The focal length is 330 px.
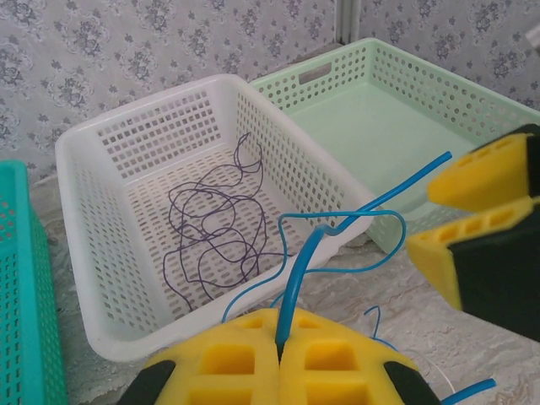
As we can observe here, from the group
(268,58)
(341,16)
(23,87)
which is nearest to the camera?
(23,87)

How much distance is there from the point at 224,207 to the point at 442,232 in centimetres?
32.6

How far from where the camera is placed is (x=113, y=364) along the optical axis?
33.1cm

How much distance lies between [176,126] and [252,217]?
189mm

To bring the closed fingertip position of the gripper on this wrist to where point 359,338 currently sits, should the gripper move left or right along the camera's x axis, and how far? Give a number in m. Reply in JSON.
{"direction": "right", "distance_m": 0.017}

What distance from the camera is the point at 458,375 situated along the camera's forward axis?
29.4 cm

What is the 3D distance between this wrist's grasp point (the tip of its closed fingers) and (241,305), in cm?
16.5

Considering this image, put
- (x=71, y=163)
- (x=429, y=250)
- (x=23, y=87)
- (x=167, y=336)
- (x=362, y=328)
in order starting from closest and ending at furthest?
(x=429, y=250) → (x=167, y=336) → (x=362, y=328) → (x=71, y=163) → (x=23, y=87)

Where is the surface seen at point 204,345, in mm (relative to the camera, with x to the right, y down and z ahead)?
(-15, 30, 70)

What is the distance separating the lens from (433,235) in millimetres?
160

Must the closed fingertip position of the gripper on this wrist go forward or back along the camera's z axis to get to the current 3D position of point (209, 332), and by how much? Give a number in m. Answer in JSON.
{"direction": "back", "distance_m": 0.017}

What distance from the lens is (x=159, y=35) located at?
554mm

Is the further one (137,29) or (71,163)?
(137,29)

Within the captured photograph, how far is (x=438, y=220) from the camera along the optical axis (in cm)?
37.1

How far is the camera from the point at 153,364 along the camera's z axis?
0.205 ft

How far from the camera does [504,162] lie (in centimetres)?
19.5

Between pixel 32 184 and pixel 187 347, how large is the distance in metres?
0.601

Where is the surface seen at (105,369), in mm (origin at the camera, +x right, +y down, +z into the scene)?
(-169, 167, 329)

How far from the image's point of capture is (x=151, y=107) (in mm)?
468

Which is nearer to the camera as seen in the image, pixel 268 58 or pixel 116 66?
pixel 116 66

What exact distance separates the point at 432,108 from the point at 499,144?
0.360 metres

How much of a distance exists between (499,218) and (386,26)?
72.0 cm

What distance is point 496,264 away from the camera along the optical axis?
0.429ft

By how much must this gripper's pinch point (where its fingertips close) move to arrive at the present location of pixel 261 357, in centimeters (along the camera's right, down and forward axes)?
(-0.4, -0.4, -2.7)

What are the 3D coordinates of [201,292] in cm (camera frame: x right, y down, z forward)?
(-8.1, 9.9, 36.7)

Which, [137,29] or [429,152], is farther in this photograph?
[137,29]

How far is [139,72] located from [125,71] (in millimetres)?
24
